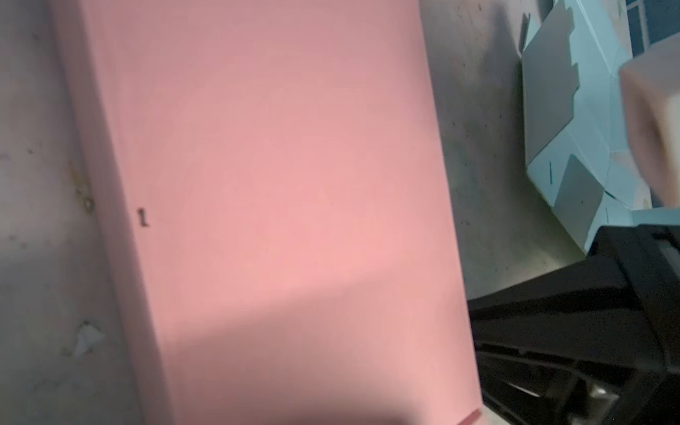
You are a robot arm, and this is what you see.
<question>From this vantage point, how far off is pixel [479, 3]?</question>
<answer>Approx. 266 mm.</answer>
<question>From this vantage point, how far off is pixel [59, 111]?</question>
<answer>Approx. 90 mm.</answer>
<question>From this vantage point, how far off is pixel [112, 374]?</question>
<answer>Approx. 83 mm.</answer>
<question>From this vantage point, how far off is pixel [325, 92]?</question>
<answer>Approx. 105 mm.</answer>
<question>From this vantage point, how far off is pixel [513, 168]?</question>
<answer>Approx. 266 mm.</answer>
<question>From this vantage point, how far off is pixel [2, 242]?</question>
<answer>Approx. 76 mm.</answer>
